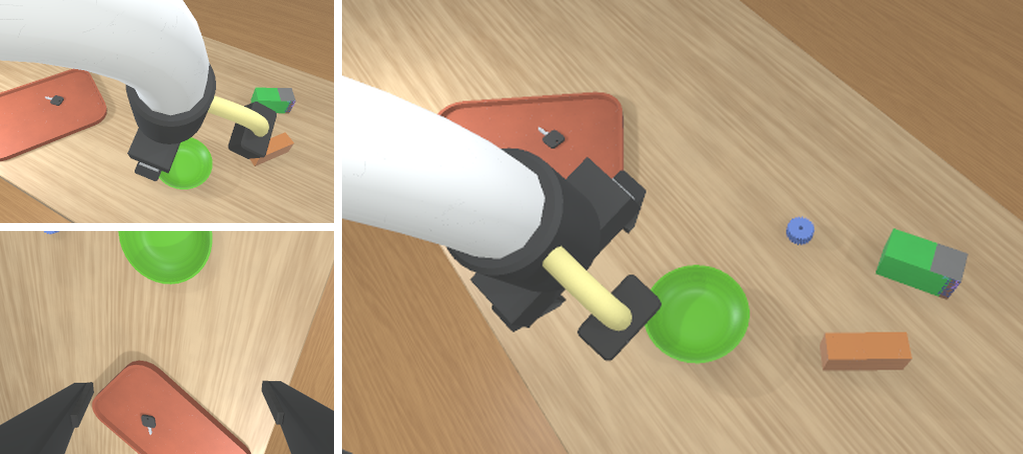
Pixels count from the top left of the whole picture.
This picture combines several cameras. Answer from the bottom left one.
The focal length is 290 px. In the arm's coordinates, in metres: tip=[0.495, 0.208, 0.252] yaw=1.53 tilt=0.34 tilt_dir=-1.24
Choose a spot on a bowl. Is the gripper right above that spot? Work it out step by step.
Bowl: at (165, 234)
Where the gripper would land: (249, 236)
Gap right in the picture: about -0.109 m
Gap up in the picture: about -0.003 m
Picture right, in the arm's axes = (cos(yaw), sin(yaw)) = (cos(1.53), sin(1.53)) = (0.041, 0.999)
Picture up, in the arm's axes = (-sin(yaw), cos(yaw)) = (-0.999, 0.041)
Move = gap right * picture right + gap up * picture up = -0.109 * (0.041, 0.999) + (-0.003) * (-0.999, 0.041) = (-0.001, -0.109) m
Target = tip + move = (0.495, 0.208) + (-0.001, -0.109) = (0.494, 0.099) m
Distance to move = sqrt((-0.001)^2 + (-0.109)^2) = 0.109 m
Lined up (within 0.02 m)? 0.109 >= 0.02, so no
